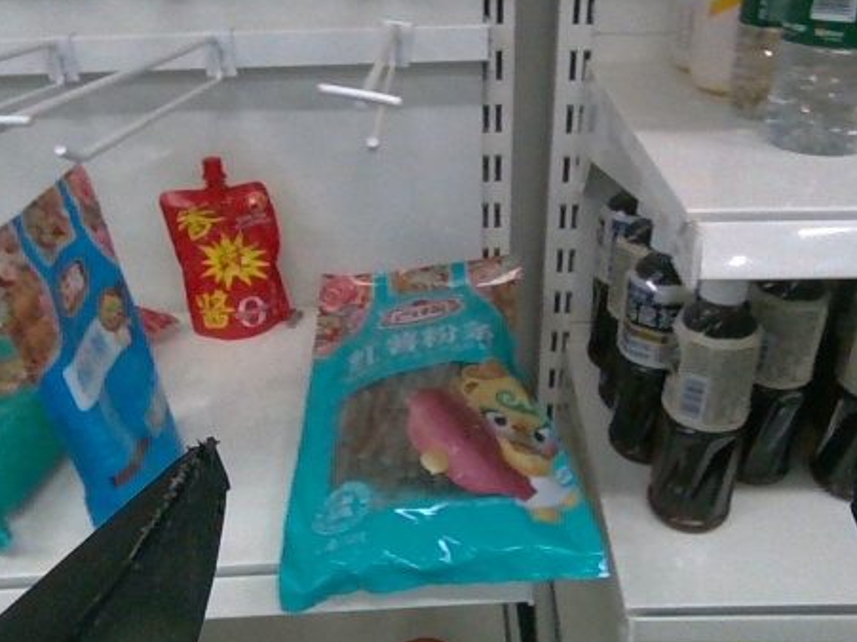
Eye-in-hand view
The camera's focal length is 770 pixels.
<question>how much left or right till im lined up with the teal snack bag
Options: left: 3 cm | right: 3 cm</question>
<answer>left: 3 cm</answer>
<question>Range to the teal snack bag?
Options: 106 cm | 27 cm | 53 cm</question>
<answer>53 cm</answer>
